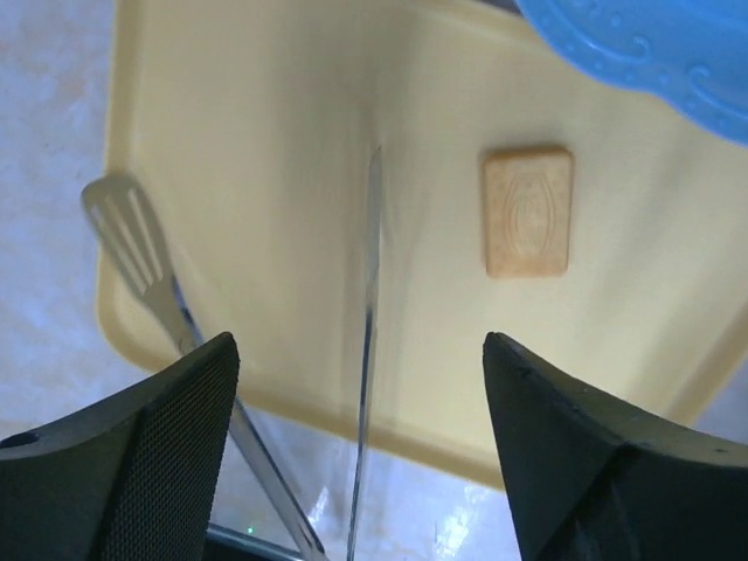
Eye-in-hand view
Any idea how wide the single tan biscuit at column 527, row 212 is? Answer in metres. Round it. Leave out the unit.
0.04
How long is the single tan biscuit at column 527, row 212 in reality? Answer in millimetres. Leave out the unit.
58
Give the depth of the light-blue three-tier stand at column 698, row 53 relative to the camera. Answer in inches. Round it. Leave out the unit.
7
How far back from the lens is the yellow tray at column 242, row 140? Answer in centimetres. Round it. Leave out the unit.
23
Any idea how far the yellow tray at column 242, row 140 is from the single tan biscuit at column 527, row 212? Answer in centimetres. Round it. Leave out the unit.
13
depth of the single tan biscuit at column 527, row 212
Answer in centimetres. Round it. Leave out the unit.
22
